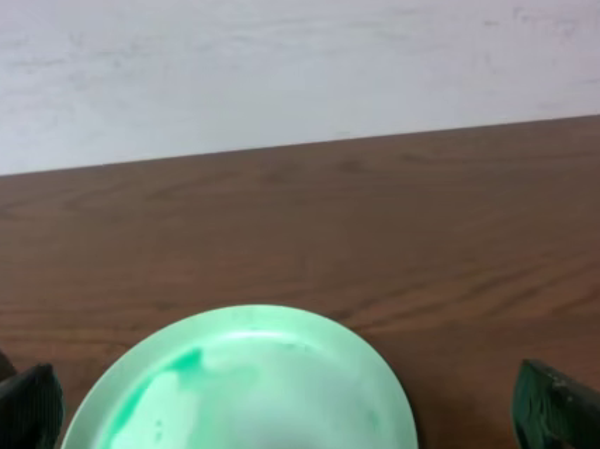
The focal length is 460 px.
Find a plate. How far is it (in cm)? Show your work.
Location: (252, 400)
Edge pixels: (86, 397), (405, 397)
Size in the image = 405 − 86 = 319 px
True size ≈ 18.6 cm
Distance from the camera = focal length × true size / size in the image = 460 × 18.6 / 319 = 26.8 cm
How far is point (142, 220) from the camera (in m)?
0.486
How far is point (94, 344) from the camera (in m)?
0.342
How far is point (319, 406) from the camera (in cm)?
27.2
